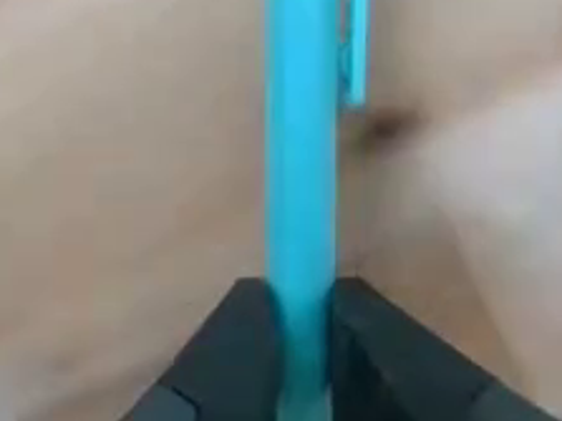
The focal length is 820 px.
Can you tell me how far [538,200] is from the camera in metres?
0.129

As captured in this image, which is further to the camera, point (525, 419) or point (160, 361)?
point (160, 361)

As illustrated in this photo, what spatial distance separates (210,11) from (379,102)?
0.032 m

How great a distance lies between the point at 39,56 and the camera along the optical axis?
13.6 centimetres

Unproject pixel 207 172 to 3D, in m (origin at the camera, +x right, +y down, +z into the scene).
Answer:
(-0.012, -0.006, 0.134)

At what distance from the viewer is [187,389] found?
7.2cm

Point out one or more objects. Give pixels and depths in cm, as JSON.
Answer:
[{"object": "teal pen", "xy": [301, 21], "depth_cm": 10.0}]

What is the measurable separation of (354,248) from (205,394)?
6.4cm

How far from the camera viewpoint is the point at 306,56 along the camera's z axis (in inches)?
3.96

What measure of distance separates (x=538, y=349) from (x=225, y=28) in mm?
71

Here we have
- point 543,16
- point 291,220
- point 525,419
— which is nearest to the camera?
point 525,419

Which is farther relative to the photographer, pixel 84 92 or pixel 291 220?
pixel 84 92

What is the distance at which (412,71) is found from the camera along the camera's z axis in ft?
0.426

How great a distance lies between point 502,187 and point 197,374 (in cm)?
7.1

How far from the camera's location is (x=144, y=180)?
0.444ft

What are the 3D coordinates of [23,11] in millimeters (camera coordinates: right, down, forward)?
(-45, -34, 136)

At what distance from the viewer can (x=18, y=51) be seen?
0.136 metres

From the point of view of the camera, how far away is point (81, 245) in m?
0.137
